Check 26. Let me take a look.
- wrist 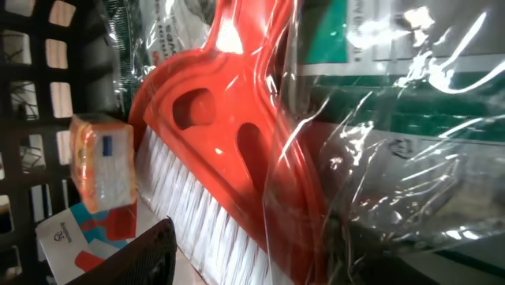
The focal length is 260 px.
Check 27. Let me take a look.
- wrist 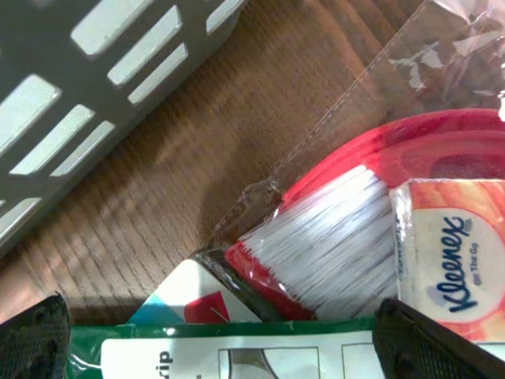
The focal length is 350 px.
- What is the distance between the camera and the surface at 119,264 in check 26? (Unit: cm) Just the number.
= 6.1
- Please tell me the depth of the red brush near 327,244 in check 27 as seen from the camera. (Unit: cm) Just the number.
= 15.8
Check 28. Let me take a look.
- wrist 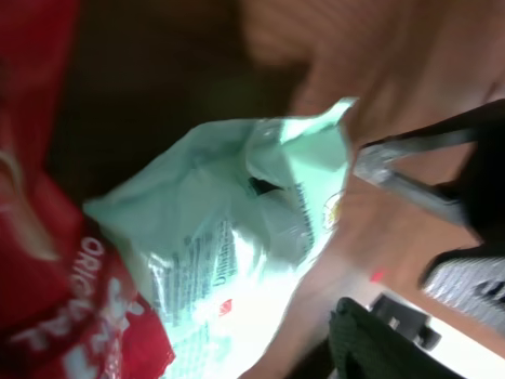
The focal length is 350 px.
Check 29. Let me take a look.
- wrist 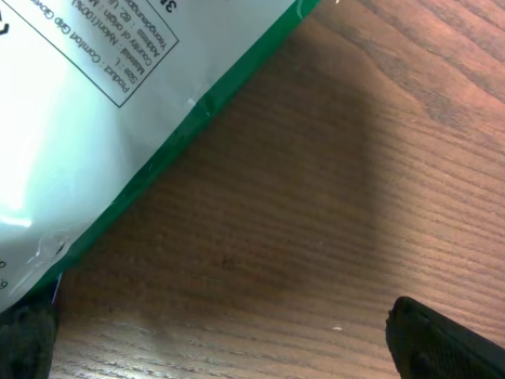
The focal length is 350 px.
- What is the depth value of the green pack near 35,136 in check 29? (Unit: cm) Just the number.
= 7.0
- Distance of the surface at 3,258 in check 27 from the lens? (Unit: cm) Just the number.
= 16.4
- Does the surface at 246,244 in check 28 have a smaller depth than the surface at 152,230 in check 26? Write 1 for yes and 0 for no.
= 0
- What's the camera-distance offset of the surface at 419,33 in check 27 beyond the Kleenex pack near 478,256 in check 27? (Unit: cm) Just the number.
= 4.9
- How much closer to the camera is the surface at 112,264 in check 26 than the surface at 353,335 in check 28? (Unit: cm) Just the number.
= 2.3
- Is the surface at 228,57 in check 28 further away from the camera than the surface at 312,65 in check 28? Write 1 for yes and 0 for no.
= 0
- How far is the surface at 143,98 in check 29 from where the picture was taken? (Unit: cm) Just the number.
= 8.1
